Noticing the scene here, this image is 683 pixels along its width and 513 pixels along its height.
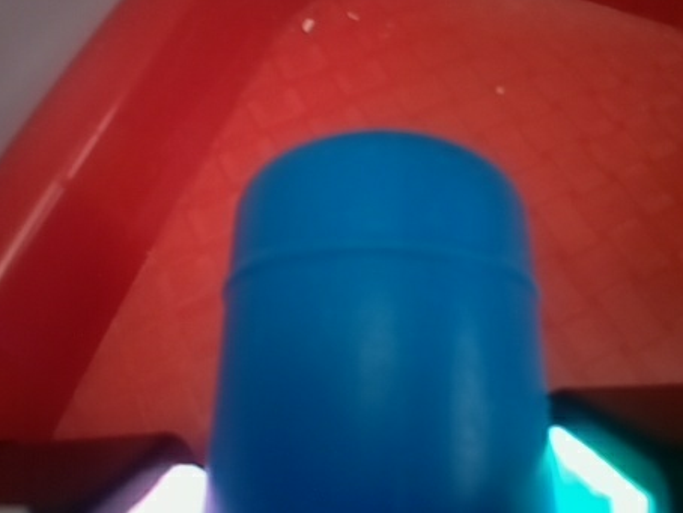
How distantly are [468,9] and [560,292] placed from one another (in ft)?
0.201

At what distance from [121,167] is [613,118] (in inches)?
3.39

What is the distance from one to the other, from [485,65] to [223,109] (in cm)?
5.0

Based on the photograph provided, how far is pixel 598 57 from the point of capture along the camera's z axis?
95mm

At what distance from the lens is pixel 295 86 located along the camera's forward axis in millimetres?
93

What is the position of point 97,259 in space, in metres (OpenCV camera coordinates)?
(-0.037, 0.000, 0.075)

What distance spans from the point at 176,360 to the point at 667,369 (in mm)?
75

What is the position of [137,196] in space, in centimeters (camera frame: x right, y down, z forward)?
(-3.2, -1.0, 7.9)

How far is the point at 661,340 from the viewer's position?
7.4 centimetres

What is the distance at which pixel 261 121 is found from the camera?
0.297ft

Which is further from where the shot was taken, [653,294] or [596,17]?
[596,17]

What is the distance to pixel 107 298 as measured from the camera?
7.7 cm

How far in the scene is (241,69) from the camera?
0.093m

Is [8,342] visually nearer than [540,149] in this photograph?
Yes

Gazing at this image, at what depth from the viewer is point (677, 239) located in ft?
0.263

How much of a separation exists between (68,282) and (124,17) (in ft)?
0.147

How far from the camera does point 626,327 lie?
0.075 meters

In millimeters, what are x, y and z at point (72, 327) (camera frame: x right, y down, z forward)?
(-40, 10, 73)

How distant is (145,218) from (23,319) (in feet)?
0.076

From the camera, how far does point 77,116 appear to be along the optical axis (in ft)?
0.245
